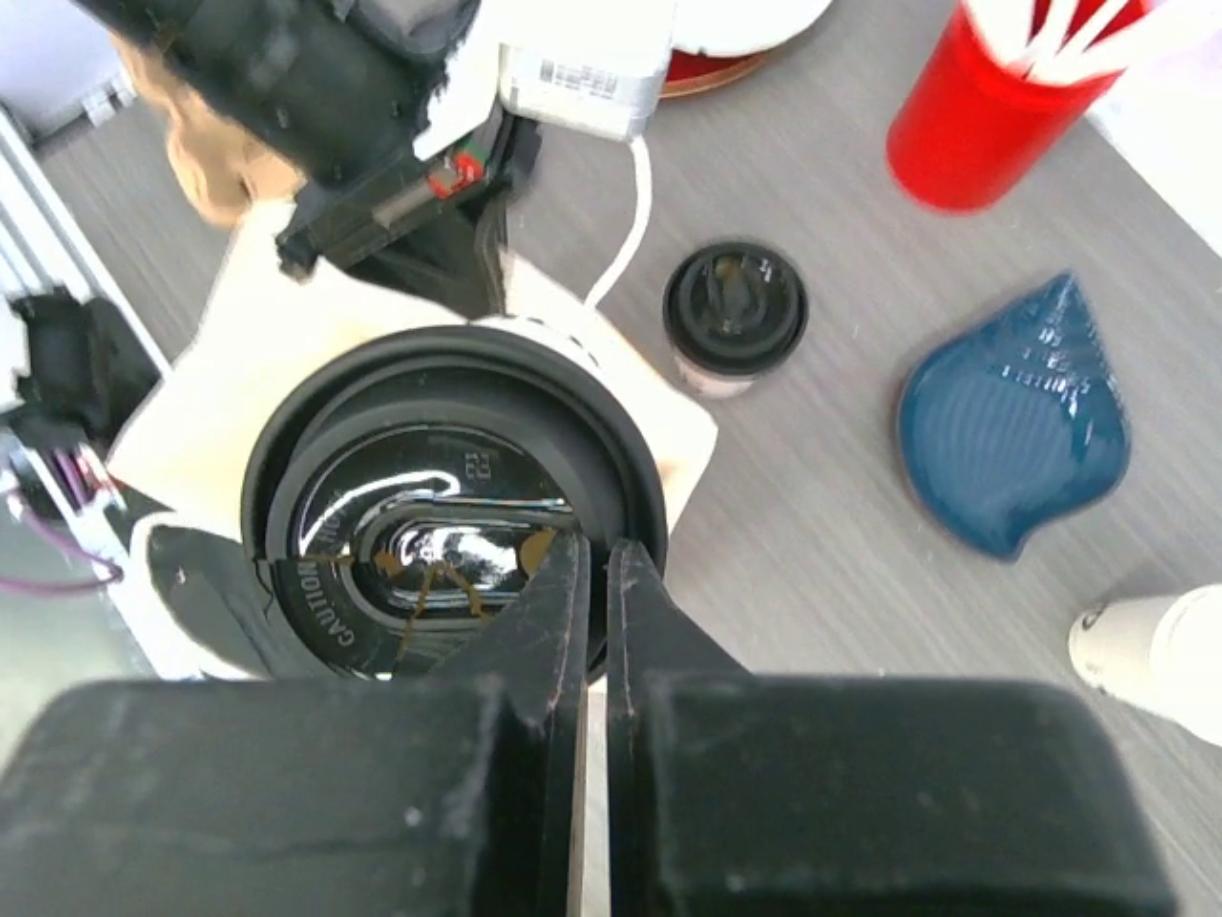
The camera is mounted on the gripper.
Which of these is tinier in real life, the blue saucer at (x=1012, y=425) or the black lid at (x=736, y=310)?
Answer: black lid
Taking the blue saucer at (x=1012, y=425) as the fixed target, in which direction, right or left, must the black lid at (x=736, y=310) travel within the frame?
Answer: right
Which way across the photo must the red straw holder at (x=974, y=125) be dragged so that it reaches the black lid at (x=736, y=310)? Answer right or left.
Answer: left
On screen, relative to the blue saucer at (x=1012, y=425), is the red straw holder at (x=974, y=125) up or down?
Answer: up
